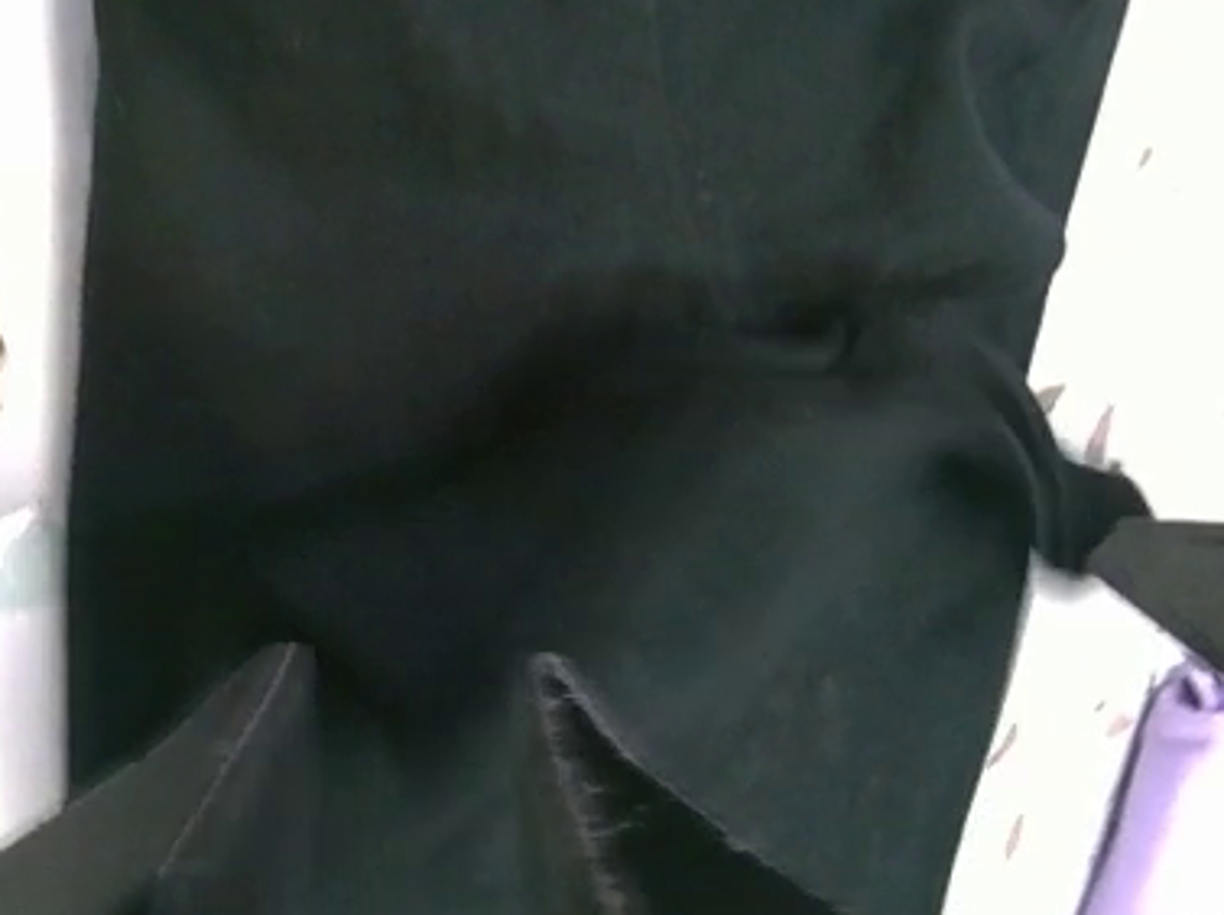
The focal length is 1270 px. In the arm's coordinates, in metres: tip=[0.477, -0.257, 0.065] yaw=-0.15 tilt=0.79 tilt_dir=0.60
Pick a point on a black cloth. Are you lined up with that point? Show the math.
Black cloth: pixel (605, 53)
Where the gripper would land, going straight down: (228, 545)
Error right in the image ≈ 0.066 m
Error up in the image ≈ 0.068 m
Image right, in the arm's axes = (cos(yaw), sin(yaw)) = (cos(-0.15), sin(-0.15)) = (0.989, -0.149)
Image up, in the arm's axes = (-sin(yaw), cos(yaw)) = (0.149, 0.989)
Move = error right × image right + error up × image up = 0.066 × (0.989, -0.149) + 0.068 × (0.149, 0.989) = (0.075, 0.057) m
Goal = tip + move = (0.477, -0.257) + (0.075, 0.057) = (0.552, -0.200) m
Distance to move = √(0.075² + 0.057²) = 0.094 m
Lined up (within 0.02 m)? 0.094 ≥ 0.02, so no
